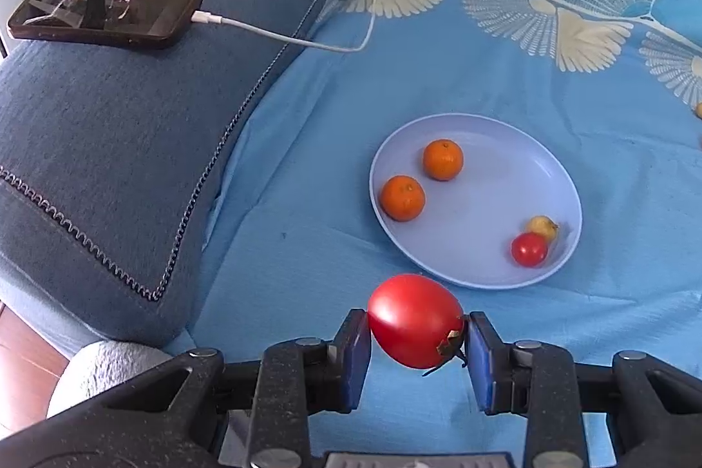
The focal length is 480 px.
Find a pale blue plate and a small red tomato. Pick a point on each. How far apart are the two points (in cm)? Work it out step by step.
Pale blue plate: pixel (485, 169), depth ~ 45.9 cm
Small red tomato: pixel (529, 249), depth ~ 39.1 cm
Offset in the image plane ~ 7.7 cm
Depth offset = 45.9 - 39.1 = 6.8 cm
Straight-line distance = sqrt(offset in the image plane**2 + depth offset**2) = sqrt(7.7**2 + 6.8**2) = 10.3 cm
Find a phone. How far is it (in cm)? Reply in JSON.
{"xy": [105, 11], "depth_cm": 27.8}
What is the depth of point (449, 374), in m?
0.332
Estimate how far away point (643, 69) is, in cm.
62.9
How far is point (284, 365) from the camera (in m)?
0.092
